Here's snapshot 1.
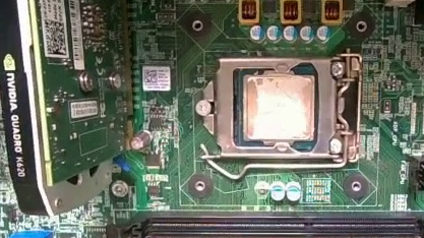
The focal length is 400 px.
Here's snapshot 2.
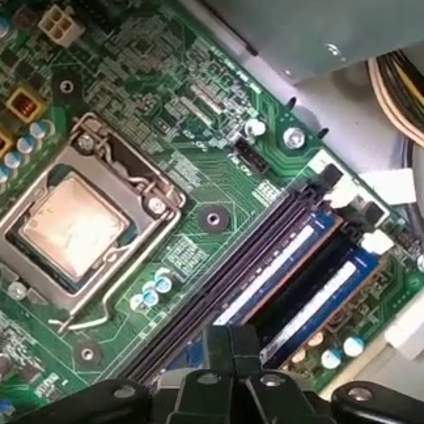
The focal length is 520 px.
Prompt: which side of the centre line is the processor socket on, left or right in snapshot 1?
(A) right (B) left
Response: A

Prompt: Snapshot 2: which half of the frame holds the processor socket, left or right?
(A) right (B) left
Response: B

